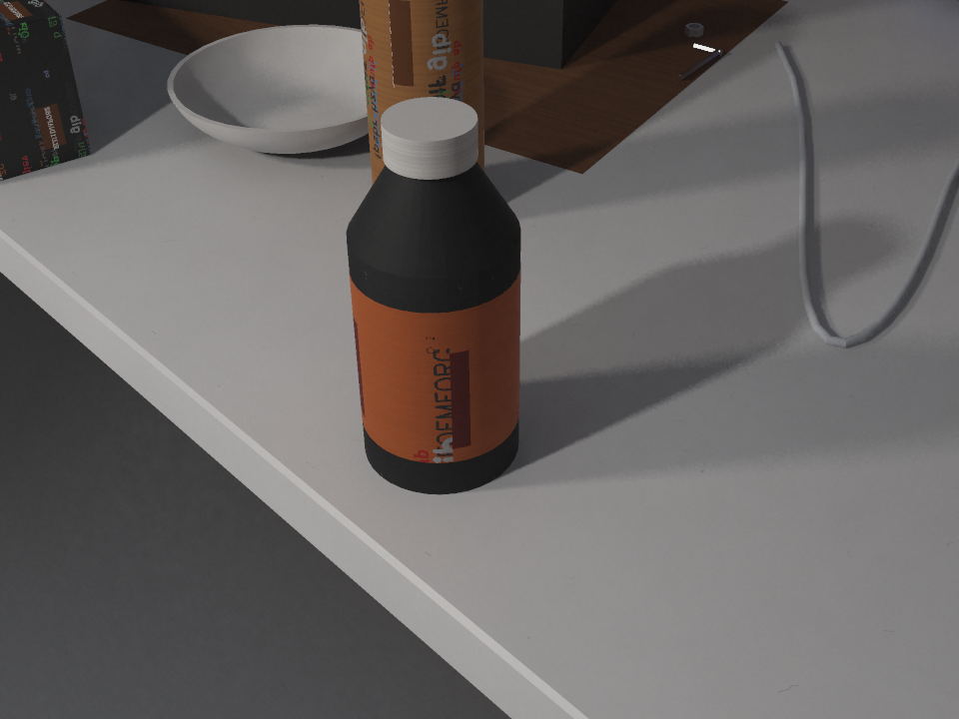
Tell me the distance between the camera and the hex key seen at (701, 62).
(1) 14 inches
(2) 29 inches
2

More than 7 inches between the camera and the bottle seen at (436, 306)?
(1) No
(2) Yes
2

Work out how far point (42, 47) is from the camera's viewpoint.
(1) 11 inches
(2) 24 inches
2

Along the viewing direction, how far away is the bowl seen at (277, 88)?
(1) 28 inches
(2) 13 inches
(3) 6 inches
1

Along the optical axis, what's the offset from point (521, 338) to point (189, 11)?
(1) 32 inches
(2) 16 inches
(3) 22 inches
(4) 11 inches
4

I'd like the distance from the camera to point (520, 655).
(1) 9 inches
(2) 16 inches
2

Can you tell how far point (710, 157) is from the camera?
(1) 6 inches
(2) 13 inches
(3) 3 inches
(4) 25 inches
4

